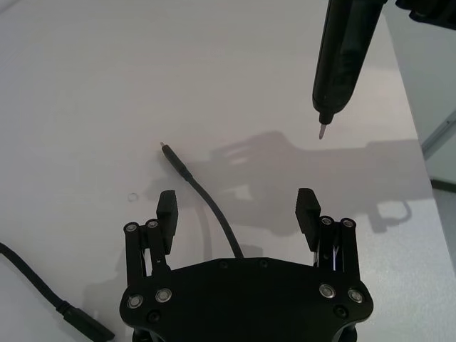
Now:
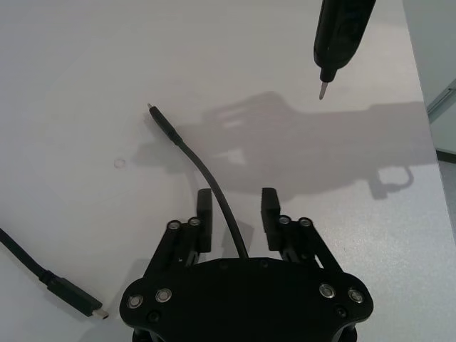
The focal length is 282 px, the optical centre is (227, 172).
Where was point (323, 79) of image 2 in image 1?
[321, 121]
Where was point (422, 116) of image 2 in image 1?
[417, 153]
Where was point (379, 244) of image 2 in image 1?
[380, 277]
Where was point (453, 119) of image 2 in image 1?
[454, 151]
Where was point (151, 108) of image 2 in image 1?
[163, 146]
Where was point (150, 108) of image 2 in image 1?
[163, 146]
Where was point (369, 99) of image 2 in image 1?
[366, 137]
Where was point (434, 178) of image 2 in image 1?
[432, 212]
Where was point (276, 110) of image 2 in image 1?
[280, 147]
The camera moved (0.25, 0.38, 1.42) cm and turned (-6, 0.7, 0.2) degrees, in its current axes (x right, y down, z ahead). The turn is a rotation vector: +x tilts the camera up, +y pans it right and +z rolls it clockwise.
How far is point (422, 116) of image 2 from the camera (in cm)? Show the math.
Match in image 1: (417, 153)
Lens distortion: small
Corrected for the turn = (417, 153) rotated by (6, -0.7, -0.2) degrees = (414, 123)
Parallax in x = 414 − 422 = -8 px, too small to triangulate
Estimated depth ≈ 24.1 cm
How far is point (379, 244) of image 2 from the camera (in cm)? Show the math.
Match in image 1: (380, 277)
Lens distortion: small
Corrected for the turn = (380, 277) rotated by (6, -0.7, -0.2) degrees = (371, 243)
Parallax in x = 371 − 379 = -8 px, too small to triangulate
Estimated depth ≈ 18.3 cm
